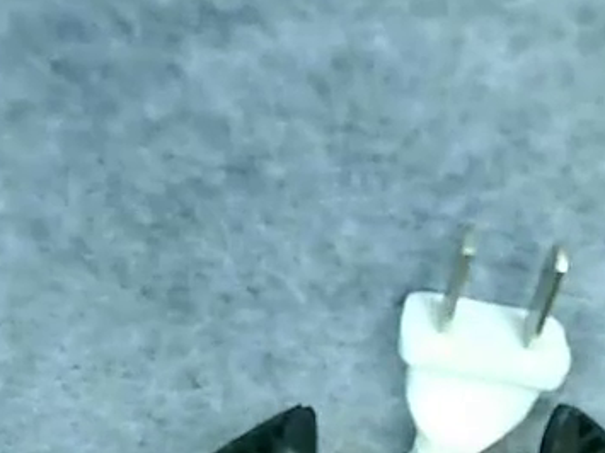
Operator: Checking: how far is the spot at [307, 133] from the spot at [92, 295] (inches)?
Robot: 1.7in
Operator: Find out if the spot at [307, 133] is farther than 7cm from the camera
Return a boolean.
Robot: True
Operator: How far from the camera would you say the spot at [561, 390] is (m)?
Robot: 0.117m
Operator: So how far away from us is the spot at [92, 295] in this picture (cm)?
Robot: 12.2cm
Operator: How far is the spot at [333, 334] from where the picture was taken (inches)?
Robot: 4.7in
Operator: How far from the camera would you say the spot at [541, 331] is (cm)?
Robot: 11.1cm
